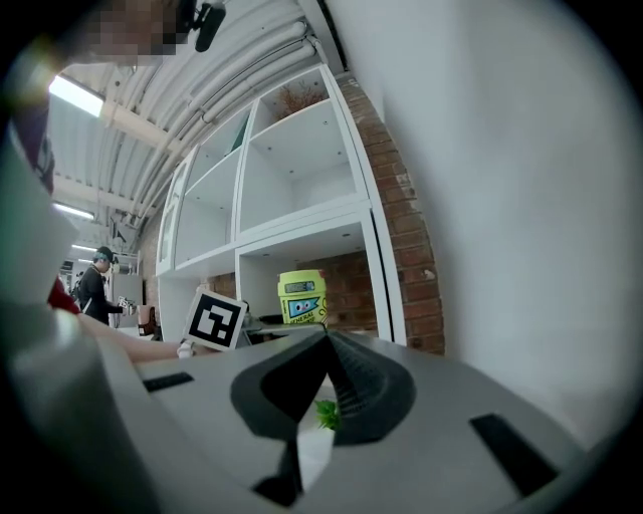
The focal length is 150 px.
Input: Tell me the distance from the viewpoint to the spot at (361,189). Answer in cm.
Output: It's 22.1 centimetres away.
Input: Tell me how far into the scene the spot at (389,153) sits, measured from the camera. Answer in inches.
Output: Close to 21.4 inches.
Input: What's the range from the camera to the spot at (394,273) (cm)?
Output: Approximately 19.0 centimetres.
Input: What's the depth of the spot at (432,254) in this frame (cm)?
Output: The camera is 44.9 centimetres from the spot at (432,254).
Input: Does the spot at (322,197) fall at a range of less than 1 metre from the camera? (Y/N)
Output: Y
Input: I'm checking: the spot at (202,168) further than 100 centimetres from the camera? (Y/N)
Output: N
